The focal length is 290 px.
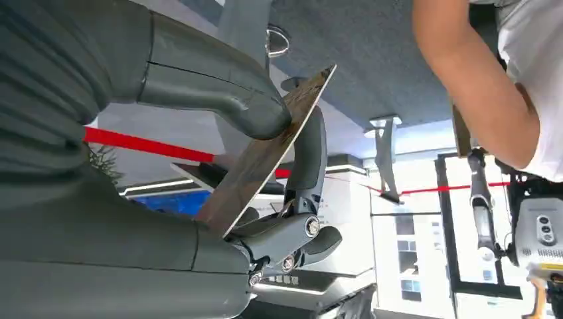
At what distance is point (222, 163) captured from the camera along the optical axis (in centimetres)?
115.6

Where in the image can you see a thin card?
[265, 155]

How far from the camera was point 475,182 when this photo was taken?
163.6 centimetres

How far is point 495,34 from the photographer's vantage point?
0.72m

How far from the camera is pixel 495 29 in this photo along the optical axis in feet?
2.33

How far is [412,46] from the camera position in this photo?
191.1cm

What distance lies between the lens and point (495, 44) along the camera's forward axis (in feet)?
2.41

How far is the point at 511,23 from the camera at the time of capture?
681 mm

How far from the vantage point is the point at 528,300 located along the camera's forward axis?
1337mm
